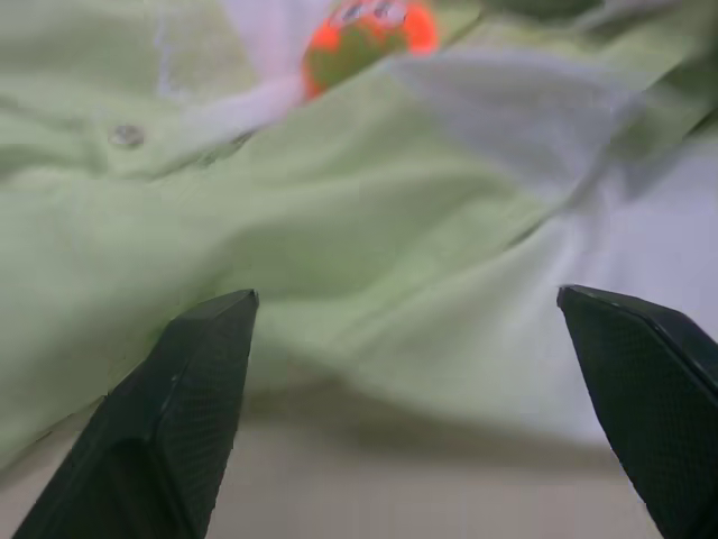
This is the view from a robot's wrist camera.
Can you tell me whether the spot at pixel <448, 469> or the spot at pixel <366, 83> is closer to the camera?
The spot at pixel <448, 469>
Can you tell how far the spot at pixel <649, 362> is from the camera?
Approx. 7.1cm
Need the camera-distance difference: the spot at pixel <399, 121> minus the spot at pixel <674, 520>.
Approx. 11.4cm
depth from camera for the spot at pixel <590, 259>
Approx. 17.7cm
